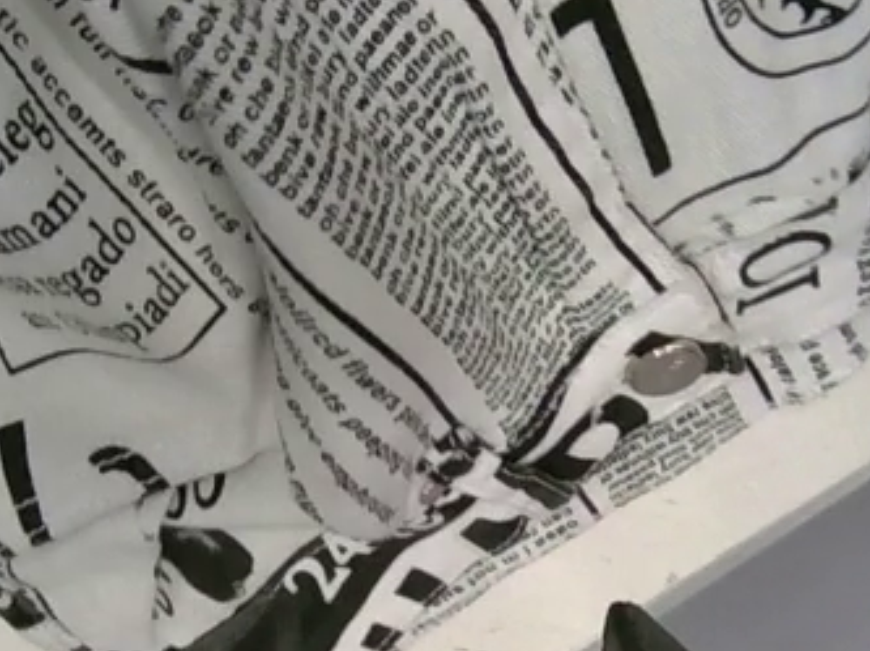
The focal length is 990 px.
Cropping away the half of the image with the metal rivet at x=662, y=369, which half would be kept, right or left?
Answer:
left
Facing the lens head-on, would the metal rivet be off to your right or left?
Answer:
left
